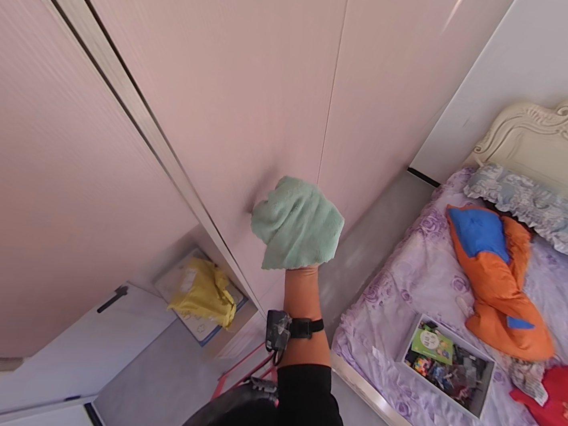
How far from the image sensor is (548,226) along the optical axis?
1931mm

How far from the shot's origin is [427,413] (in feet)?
5.003

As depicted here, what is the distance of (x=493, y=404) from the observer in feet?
5.150

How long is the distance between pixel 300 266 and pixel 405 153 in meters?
2.076

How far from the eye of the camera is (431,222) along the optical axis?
2.067 m

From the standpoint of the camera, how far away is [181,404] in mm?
1933

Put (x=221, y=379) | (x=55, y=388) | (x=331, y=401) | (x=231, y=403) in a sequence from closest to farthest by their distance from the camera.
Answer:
1. (x=331, y=401)
2. (x=231, y=403)
3. (x=55, y=388)
4. (x=221, y=379)

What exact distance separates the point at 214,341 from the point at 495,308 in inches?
83.27

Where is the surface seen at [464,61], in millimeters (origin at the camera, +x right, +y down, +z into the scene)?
(1265, -1065, 1760)

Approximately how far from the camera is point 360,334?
165.8cm

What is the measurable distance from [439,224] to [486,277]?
19.07 inches

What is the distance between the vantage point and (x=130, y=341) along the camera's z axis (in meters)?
1.934

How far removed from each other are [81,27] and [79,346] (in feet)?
6.905

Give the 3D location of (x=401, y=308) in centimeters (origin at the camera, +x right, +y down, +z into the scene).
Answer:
(81.6, 66.4, 173.7)

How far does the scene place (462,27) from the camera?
5.240 feet

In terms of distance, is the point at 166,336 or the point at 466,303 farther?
the point at 166,336

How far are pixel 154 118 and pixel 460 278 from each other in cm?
219.5

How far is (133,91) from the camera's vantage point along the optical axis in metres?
0.254

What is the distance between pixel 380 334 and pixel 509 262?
3.739 feet

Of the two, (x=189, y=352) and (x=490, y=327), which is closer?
(x=490, y=327)

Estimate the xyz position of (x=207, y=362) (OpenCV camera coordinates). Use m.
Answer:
(-0.613, 1.198, 2.006)

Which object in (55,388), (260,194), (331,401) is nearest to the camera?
(331,401)
